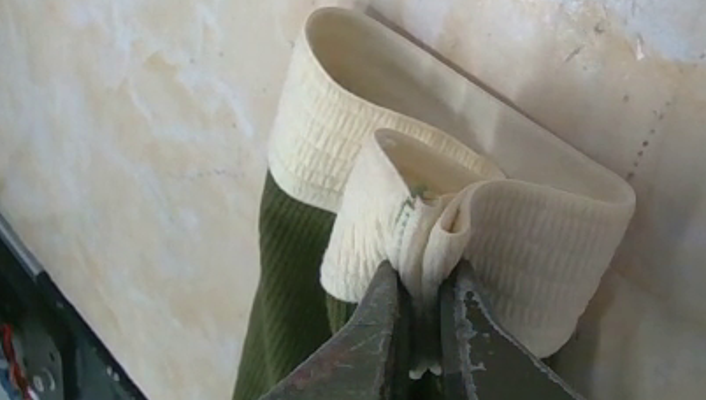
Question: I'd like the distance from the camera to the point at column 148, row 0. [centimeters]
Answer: Close to 26.2 cm.

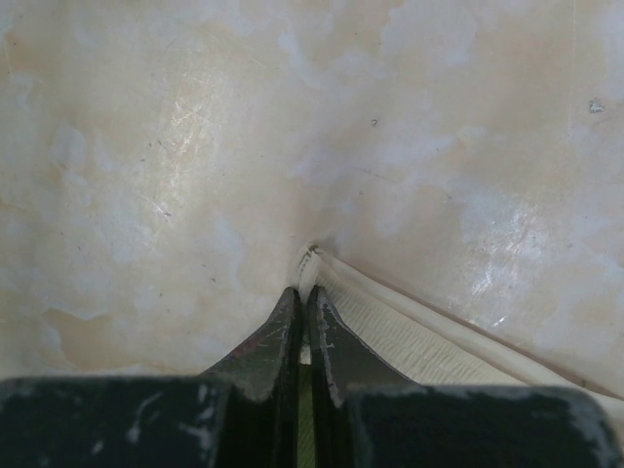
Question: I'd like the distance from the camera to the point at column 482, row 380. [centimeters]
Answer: Close to 15.1 cm.

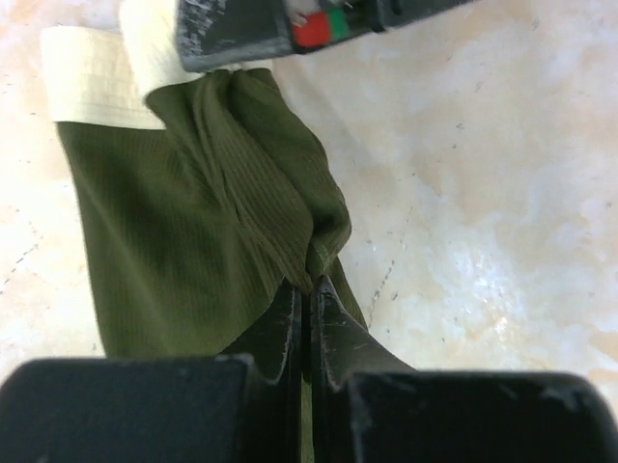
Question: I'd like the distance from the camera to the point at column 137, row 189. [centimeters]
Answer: Close to 17.5 cm.

